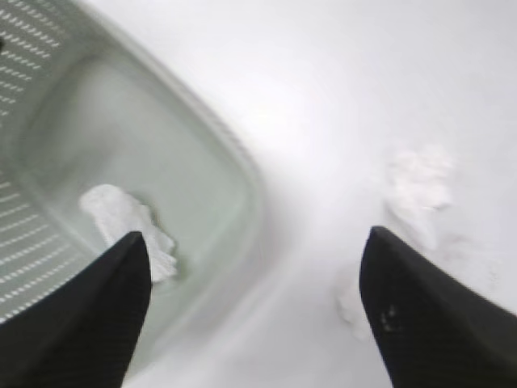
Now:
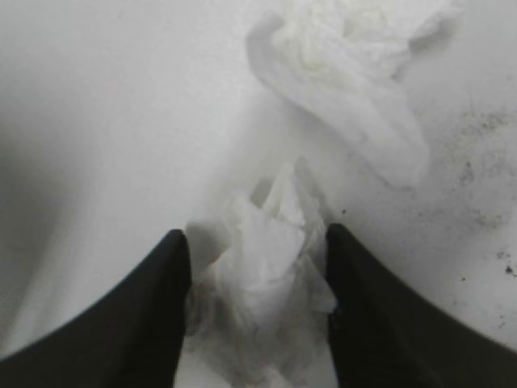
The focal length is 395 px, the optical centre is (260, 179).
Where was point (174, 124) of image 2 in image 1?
[366, 216]
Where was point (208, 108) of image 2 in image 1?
[382, 213]
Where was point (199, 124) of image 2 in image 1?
[377, 218]
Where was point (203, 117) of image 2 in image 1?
[379, 216]
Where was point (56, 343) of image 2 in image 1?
on the gripper
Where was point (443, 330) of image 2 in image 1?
on the gripper
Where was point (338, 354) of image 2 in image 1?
on the gripper
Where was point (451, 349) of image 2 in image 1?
on the gripper
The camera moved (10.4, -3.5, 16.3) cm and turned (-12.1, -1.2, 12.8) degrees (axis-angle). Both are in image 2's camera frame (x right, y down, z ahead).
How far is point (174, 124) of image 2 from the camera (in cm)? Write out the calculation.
Same point in image 1: (366, 216)
Lens distortion: small
Corrected for the turn = (366, 216) rotated by (12.1, 1.2, -12.8) degrees = (372, 107)
Shift in x = 372 - 174 = 198 px
Pixels from centre = 372 - 260 = 112 px
Depth = (focal length · move right - pixels from centre · move ahead) / shift = (395 · 10.4 - 112 · 16.3) / 198 = (4108 - 1825.6) / 198 = 2282.4 / 198 = 11.5 cm
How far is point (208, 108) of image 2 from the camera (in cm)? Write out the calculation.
Same point in image 1: (382, 213)
Lens distortion: small
Corrected for the turn = (382, 213) rotated by (12.1, 1.2, -12.8) degrees = (388, 100)
Shift in x = 388 - 208 = 180 px
Pixels from centre = 388 - 260 = 128 px
Depth = (focal length · move right - pixels from centre · move ahead) / shift = (395 · 10.4 - 128 · 16.3) / 180 = (4108 - 2086.4) / 180 = 2021.6 / 180 = 11.2 cm
